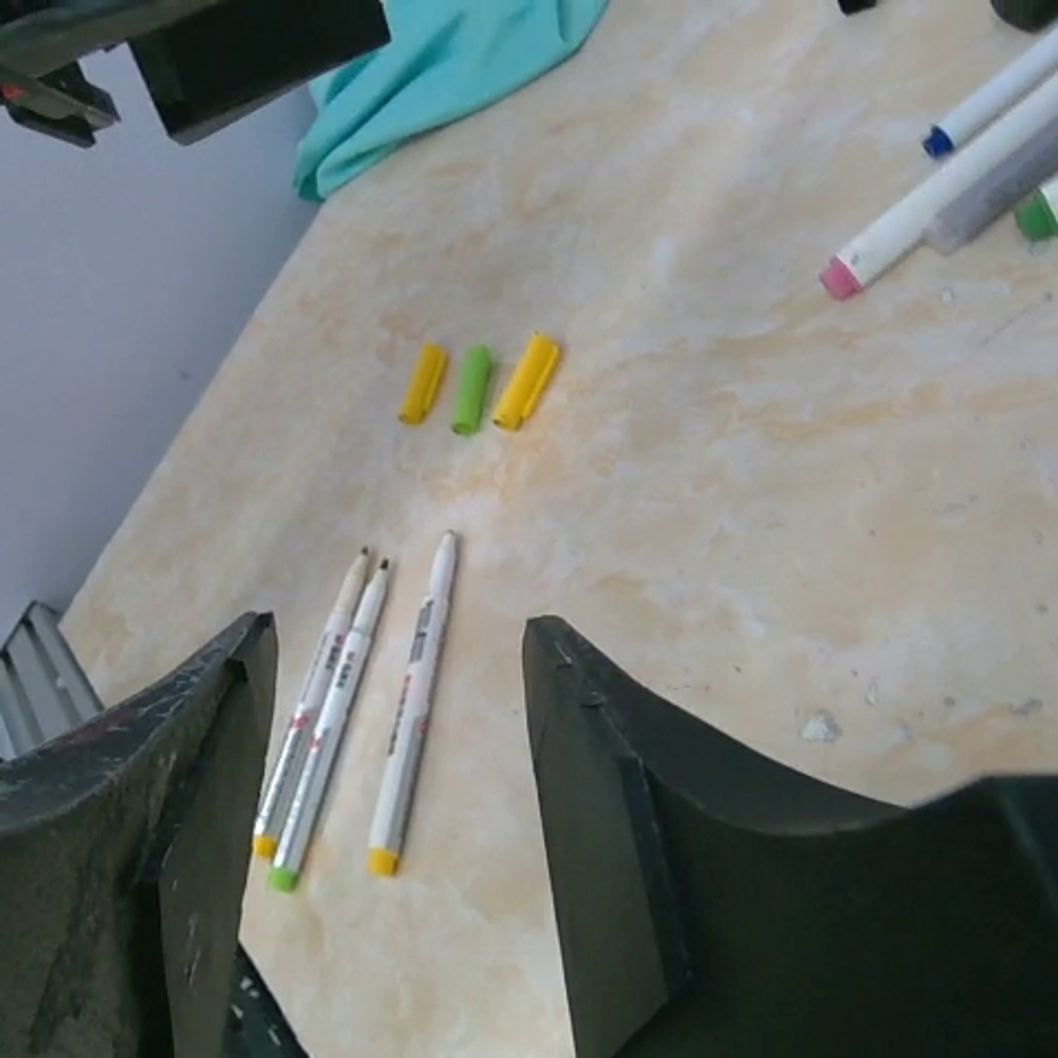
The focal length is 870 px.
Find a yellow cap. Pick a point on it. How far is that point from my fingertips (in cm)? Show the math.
Where the fingertips would meet: at (401, 653), depth ≈ 14.9 cm
Yellow cap: at (523, 391), depth ≈ 34.6 cm
Ahead = object depth - fingertip depth = 34.6 - 14.9 = 19.7 cm
Right of the fingertips ≈ 4.4 cm
Down from the fingertips ≈ -7.8 cm
Straight-line distance = √(ahead² + right² + down²) = √(19.7² + 4.4² + (-7.8)²) = 21.6 cm
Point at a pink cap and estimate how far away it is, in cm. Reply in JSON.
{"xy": [836, 276], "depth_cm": 26.3}
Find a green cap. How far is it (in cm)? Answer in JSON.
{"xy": [474, 373], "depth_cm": 37.6}
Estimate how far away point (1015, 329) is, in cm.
22.3
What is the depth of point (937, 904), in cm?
4.0
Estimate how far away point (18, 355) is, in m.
0.619
